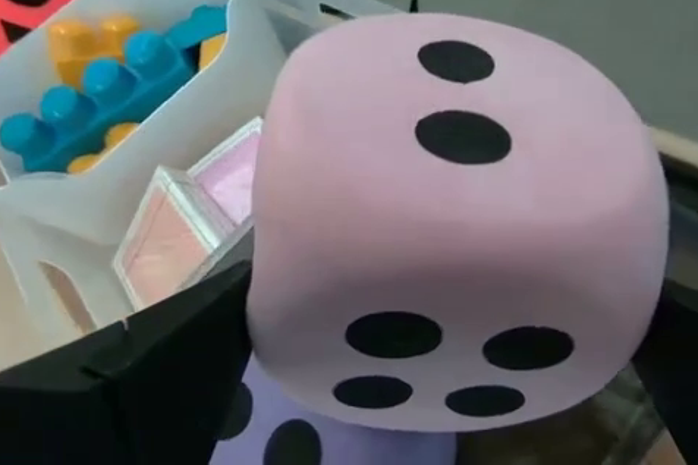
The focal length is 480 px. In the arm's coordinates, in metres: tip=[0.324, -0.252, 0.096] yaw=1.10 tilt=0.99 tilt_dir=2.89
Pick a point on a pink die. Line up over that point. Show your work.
Pink die: pixel (461, 198)
Where the gripper would land: (440, 285)
Error right in the image ≈ 0.013 m
Error up in the image ≈ -0.008 m, ignoring height (the point only appears above the landing spot because of the viewpoint)
Image right, in the arm's axes = (cos(yaw), sin(yaw)) = (cos(1.10), sin(1.10)) = (0.454, 0.891)
Image up, in the arm's axes = (-sin(yaw), cos(yaw)) = (-0.891, 0.454)
Move = error right × image right + error up × image up = 0.013 × (0.454, 0.891) + (-0.008) × (-0.891, 0.454) = (0.013, 0.008) m
Goal = tip + move = (0.324, -0.252) + (0.013, 0.008) = (0.337, -0.244) m
Distance to move = √(0.013² + 0.008²) = 0.015 m
Lined up to begin with (within 0.02 m)? 0.015 < 0.02, so yes
